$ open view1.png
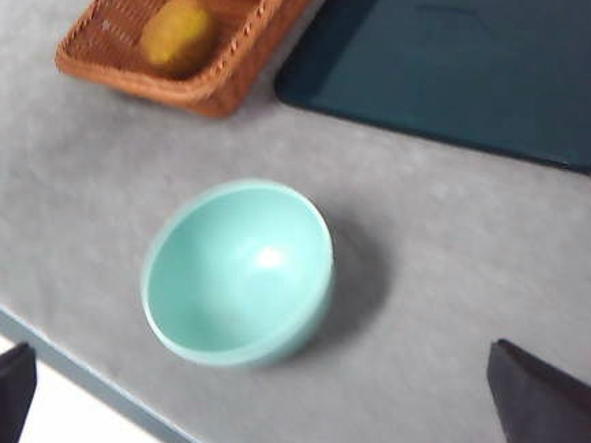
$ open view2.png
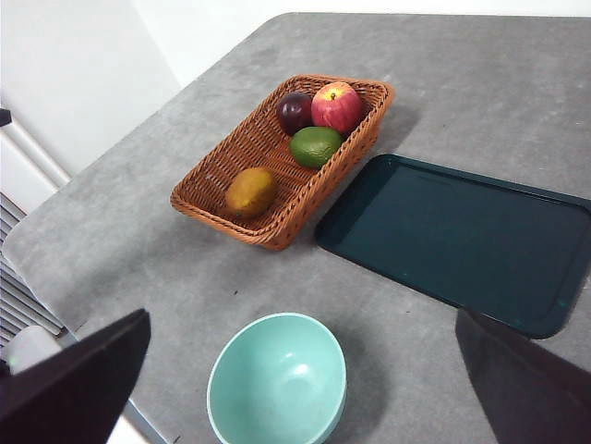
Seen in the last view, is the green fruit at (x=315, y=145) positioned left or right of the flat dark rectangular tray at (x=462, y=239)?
left
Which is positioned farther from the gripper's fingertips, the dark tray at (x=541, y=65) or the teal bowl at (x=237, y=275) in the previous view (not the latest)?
the dark tray
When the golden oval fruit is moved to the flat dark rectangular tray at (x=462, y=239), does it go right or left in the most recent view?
right
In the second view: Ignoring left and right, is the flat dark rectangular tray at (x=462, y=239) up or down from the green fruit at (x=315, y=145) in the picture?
down
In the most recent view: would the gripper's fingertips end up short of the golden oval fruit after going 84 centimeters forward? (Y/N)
N
